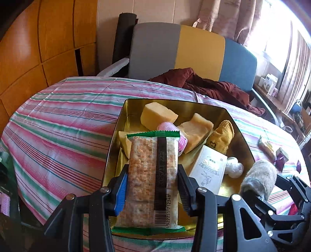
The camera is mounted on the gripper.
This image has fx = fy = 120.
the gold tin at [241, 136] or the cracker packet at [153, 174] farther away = gold tin
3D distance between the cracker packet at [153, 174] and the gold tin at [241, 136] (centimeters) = 24.2
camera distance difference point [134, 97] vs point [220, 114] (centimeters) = 8.4
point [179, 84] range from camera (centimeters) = 52.8
